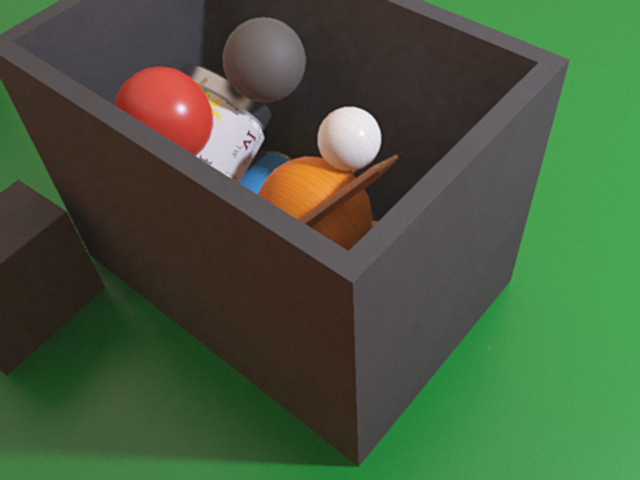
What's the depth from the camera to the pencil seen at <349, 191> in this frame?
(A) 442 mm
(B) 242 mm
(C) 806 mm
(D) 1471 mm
(A)
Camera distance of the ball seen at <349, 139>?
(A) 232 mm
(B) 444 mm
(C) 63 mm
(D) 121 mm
(B)
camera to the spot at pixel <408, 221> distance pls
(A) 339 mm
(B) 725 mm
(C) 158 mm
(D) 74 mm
(A)
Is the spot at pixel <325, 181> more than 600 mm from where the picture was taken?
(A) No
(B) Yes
(A)
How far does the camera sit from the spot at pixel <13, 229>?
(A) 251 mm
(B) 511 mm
(B)
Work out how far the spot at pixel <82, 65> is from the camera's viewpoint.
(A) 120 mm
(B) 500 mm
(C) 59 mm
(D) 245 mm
(B)
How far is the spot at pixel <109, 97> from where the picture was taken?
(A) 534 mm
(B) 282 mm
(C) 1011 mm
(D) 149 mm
(A)
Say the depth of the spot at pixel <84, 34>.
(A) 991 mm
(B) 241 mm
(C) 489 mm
(C)
